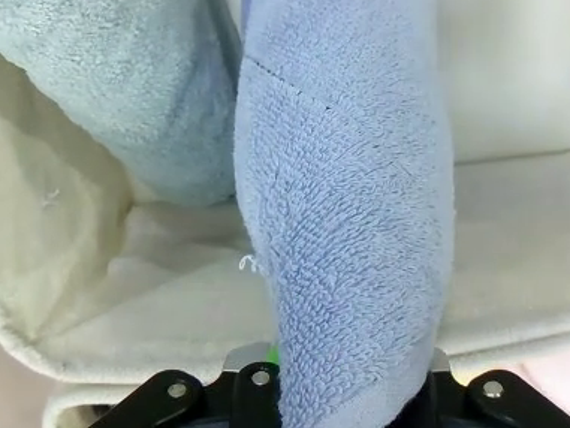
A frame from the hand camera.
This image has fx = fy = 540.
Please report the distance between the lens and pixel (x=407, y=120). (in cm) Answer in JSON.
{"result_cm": 12.0}

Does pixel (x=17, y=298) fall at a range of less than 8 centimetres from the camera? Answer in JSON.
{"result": false}

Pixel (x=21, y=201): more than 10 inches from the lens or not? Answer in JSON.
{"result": false}

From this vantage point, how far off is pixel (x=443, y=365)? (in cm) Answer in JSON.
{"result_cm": 11.4}

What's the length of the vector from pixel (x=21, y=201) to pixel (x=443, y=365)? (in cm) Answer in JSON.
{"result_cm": 16.5}

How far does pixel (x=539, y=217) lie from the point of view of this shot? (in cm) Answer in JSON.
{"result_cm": 22.2}

